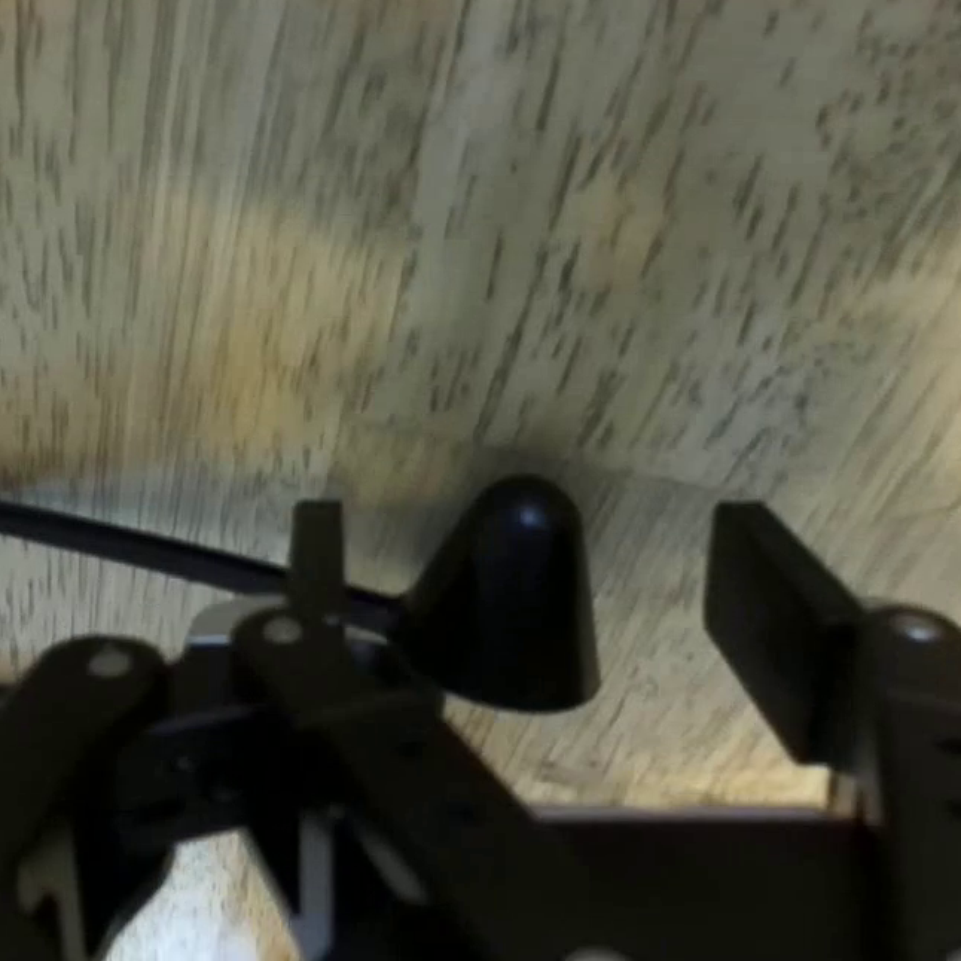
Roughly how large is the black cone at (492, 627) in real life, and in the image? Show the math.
Real size ≈ 3.4 cm
Edges: (479, 497), (501, 707)
Apparent size = sqrt((501 - 479)^2 + (707 - 497)^2) = 211 px
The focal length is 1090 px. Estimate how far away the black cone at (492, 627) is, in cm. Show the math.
Distance = focal length * real size / apparent size = 1090 * 3.4 / 211 = 17.6 cm
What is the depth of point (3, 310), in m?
0.160
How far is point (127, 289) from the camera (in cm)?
15.7
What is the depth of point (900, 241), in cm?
14.4
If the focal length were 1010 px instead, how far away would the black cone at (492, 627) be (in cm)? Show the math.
Distance = focal length * real size / apparent size = 1010 * 3.4 / 211 = 16.3 cm
